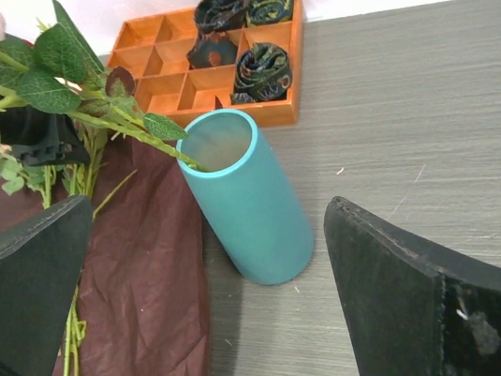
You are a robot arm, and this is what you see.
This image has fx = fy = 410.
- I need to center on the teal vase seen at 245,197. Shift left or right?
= right
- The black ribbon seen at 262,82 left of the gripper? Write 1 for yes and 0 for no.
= 0
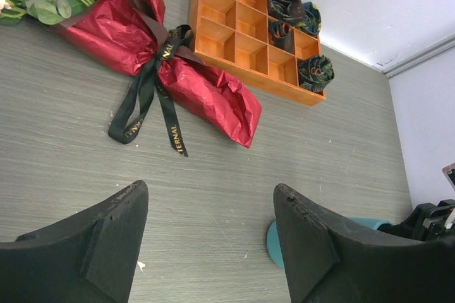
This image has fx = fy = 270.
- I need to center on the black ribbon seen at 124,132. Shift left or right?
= left
